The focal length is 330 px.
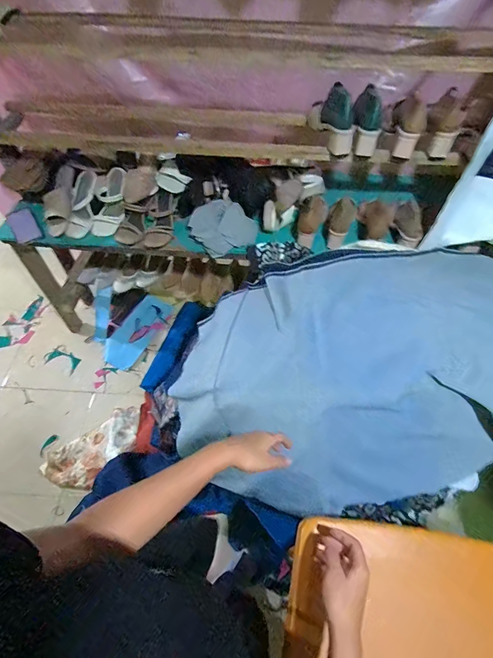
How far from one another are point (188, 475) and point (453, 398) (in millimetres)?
545

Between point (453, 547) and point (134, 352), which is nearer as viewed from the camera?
point (453, 547)

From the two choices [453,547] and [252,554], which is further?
[252,554]

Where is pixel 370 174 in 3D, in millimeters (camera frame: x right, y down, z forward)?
(474, -587, 1260)

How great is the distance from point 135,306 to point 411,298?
1255 mm

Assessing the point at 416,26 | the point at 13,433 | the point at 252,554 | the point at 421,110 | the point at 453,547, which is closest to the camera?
the point at 453,547

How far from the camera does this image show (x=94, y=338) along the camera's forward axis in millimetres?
1571

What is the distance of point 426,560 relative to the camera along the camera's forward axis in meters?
0.575

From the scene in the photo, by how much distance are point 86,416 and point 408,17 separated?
1776mm

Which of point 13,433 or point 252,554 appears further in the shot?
point 13,433

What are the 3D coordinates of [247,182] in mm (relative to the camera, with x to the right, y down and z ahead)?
(3, -483, 1093)

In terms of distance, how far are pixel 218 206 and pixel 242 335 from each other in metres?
0.494

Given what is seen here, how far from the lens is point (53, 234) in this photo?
1.059 meters

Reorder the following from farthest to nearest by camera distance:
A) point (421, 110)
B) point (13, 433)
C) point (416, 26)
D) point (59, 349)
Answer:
1. point (59, 349)
2. point (13, 433)
3. point (416, 26)
4. point (421, 110)

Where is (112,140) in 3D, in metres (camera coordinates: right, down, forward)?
(-0.455, -0.639, 1.119)

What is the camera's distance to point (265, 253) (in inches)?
40.32

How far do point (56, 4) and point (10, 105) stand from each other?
12.13 inches

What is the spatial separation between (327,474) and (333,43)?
1219 millimetres

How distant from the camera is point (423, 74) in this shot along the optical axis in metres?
0.997

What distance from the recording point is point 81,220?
3.559ft

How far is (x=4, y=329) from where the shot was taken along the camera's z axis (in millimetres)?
1667

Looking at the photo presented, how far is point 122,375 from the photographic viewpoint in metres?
1.475

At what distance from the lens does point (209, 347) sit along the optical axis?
2.927 ft
